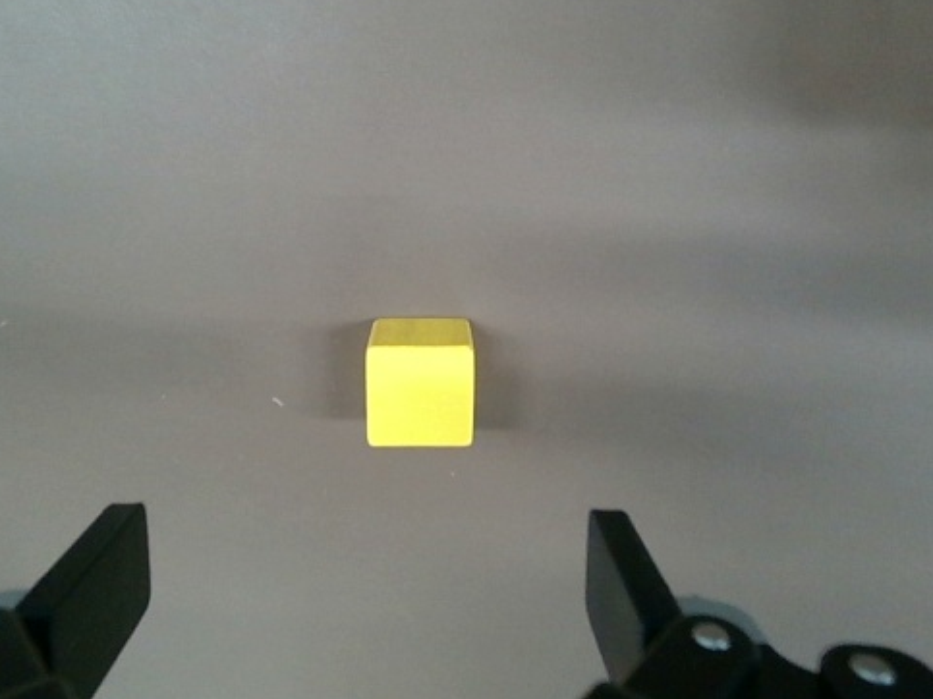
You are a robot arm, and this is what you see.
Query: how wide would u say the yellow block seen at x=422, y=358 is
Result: about 5.0 cm
